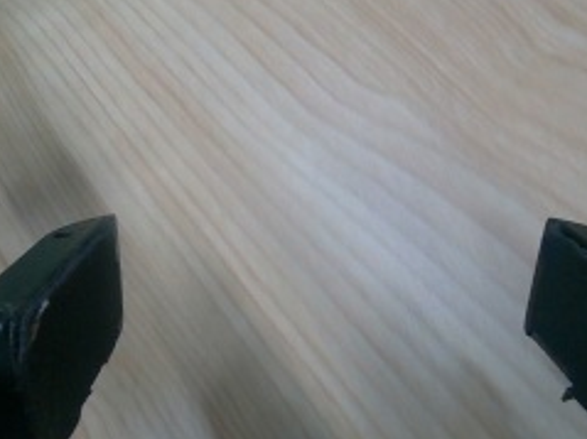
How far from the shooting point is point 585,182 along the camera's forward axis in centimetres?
14.4

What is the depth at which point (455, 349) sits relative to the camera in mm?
124

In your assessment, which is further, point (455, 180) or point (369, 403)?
point (455, 180)

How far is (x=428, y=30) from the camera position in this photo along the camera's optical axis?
17.9cm

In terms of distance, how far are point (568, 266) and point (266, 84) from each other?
11.3 cm

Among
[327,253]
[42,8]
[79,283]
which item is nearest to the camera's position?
[79,283]

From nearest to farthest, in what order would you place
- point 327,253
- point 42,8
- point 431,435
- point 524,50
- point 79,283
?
1. point 79,283
2. point 431,435
3. point 327,253
4. point 524,50
5. point 42,8

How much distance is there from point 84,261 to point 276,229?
79 millimetres

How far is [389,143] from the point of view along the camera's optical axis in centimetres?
15.6

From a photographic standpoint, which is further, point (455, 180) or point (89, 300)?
point (455, 180)

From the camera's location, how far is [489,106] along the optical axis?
0.525ft

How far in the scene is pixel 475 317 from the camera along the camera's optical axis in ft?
0.418

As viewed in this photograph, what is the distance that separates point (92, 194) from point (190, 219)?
3.2cm

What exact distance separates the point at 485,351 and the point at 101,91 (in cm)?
14.1

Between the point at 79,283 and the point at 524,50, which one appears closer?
the point at 79,283

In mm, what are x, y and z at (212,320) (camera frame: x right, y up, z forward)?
(-20, -25, 132)

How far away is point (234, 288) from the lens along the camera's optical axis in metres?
0.136

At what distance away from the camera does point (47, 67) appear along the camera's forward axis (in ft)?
0.607

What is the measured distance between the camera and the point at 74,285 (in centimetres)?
6.5

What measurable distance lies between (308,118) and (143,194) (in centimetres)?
5.4

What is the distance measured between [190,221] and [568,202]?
0.330ft

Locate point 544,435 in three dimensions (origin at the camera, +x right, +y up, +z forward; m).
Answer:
(0.052, -0.045, 0.113)

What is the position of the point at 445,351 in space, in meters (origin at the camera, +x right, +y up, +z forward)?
(0.035, -0.031, 0.124)
